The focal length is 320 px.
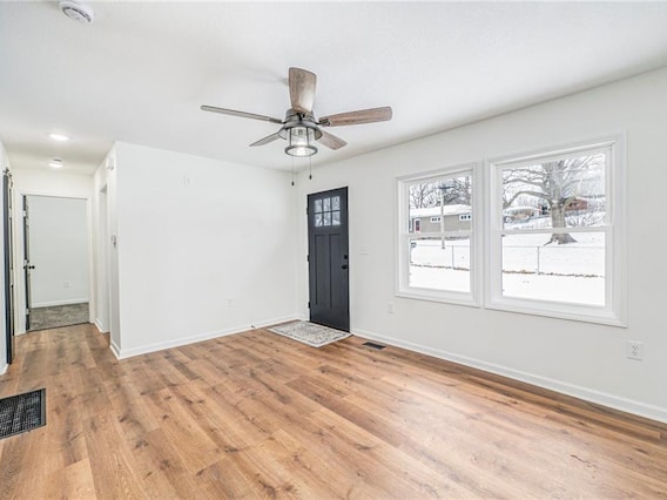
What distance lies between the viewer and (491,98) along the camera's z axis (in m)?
2.66

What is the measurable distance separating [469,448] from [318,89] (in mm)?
2707

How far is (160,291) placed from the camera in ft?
13.1

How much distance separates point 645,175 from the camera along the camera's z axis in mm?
2294

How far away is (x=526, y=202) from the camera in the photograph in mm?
2983

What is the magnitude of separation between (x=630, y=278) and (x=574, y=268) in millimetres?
390

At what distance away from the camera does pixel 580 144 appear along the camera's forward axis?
2572mm

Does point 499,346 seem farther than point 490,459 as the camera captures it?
Yes

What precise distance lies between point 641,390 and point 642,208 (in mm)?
1343

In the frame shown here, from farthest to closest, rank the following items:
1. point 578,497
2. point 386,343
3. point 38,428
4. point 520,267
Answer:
point 386,343 → point 520,267 → point 38,428 → point 578,497

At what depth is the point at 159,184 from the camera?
13.1 feet

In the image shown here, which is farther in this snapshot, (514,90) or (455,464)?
(514,90)

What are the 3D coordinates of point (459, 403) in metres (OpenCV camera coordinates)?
(1.01, 1.23, 2.55)

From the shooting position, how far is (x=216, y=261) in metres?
4.52

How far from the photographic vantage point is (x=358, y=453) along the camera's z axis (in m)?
1.97

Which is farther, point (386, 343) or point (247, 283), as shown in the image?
point (247, 283)

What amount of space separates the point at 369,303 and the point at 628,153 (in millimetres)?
2991

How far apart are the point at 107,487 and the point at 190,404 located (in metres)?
0.90

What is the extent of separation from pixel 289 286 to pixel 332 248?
114cm

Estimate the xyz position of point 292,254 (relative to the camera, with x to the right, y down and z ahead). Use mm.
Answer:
(-687, 72, 5445)

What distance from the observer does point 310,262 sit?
519 cm

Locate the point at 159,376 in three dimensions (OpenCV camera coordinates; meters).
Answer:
(-1.73, 1.26, 3.20)

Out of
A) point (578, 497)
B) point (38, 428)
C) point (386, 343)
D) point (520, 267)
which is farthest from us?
point (386, 343)
